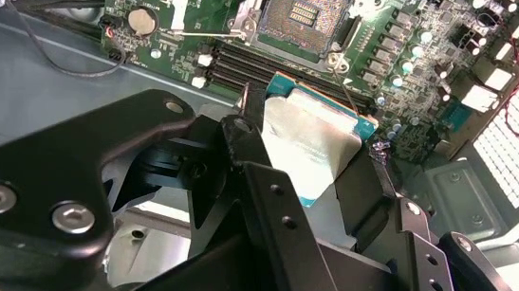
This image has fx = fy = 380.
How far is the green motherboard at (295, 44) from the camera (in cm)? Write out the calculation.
Real span ≈ 30.3 cm
Opposite edges: (104, 44), (490, 44)
Apparent span = 490 - 104 = 386 px
Distance from the camera = focal length * real span / apparent span = 380 * 30.3 / 386 = 29.8 cm
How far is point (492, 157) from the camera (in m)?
0.279
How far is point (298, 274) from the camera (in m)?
0.068
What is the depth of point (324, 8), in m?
0.278
